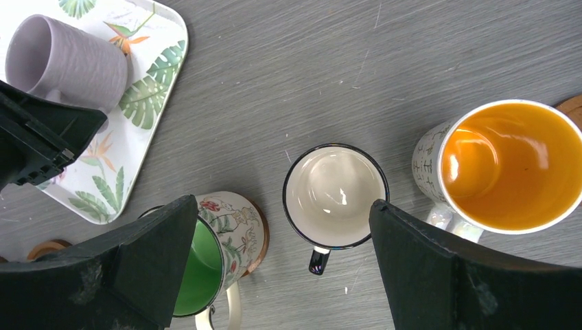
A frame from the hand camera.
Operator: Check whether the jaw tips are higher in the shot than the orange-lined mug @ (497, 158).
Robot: No.
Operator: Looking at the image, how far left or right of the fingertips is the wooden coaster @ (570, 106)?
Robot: 10.7 inches right.
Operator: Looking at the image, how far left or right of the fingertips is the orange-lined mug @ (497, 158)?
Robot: 8.2 inches right.
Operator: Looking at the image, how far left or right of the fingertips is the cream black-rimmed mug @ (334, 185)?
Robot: 1.7 inches right.
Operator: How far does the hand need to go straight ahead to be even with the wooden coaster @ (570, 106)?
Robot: 5.5 inches.
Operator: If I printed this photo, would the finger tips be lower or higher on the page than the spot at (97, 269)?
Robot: Higher.
